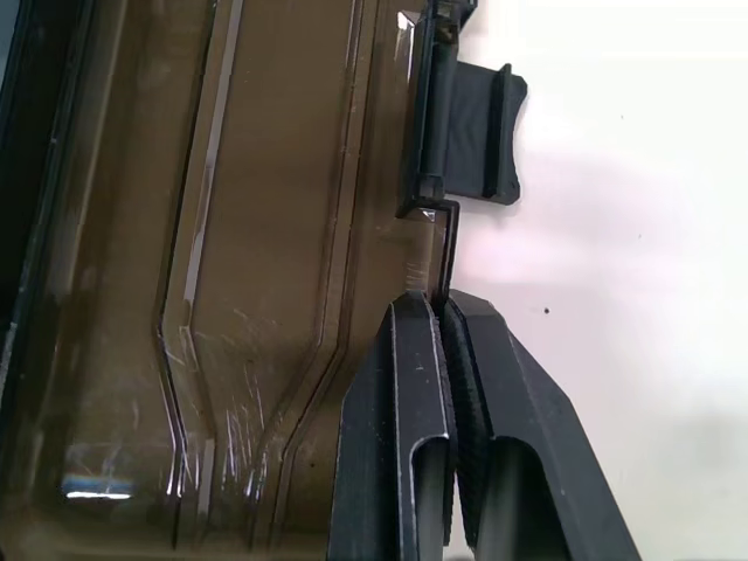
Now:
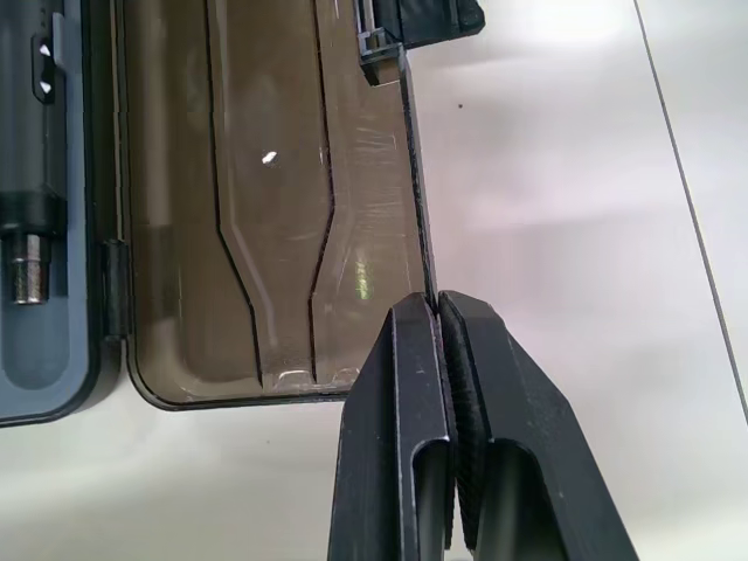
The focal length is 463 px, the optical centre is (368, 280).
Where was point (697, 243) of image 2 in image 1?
out of view
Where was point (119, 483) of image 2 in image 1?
out of view
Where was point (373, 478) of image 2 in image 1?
on the gripper
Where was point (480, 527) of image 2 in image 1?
on the gripper
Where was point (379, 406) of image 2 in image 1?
on the gripper
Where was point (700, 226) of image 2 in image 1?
out of view
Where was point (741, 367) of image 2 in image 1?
out of view
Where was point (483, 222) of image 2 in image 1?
hidden
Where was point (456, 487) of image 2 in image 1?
on the gripper
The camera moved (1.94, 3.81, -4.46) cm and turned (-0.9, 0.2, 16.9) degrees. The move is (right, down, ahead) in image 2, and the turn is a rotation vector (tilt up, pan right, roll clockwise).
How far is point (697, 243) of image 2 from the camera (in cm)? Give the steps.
In image 1: out of view, so can't triangulate
Depth by eye ≈ 16.6 cm
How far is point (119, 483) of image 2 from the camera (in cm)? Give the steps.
In image 1: out of view, so can't triangulate
Depth by eye ≈ 12.9 cm
